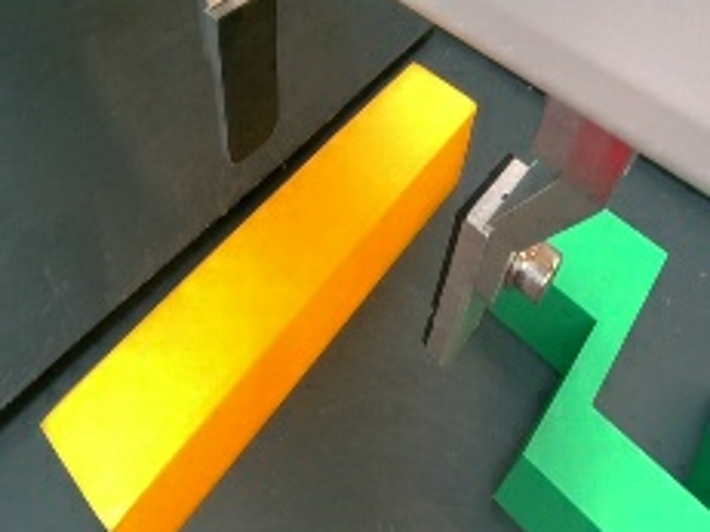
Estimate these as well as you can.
- With the gripper opened to 100 mm, will the yellow-orange bar located at (152, 428) fit between the fingers?
(A) Yes
(B) No
- A
- How long is the yellow-orange bar located at (152, 428) in reality?
(A) 284 mm
(B) 133 mm
(C) 195 mm
(D) 91 mm
- C
